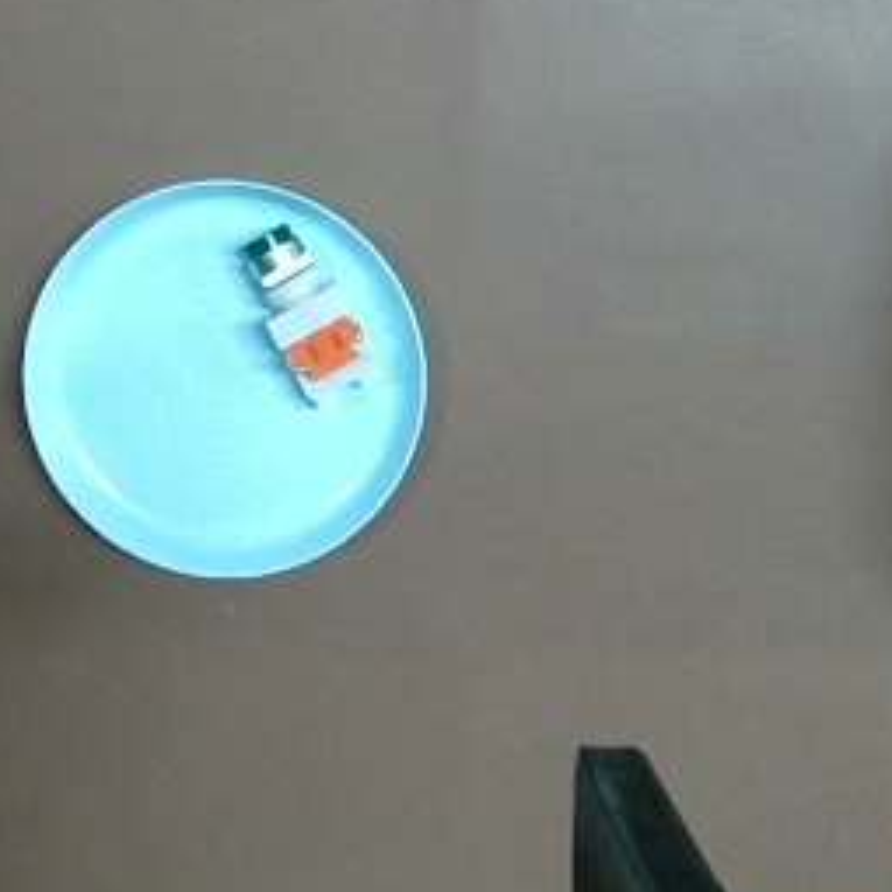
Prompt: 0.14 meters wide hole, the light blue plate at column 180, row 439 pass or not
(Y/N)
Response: N

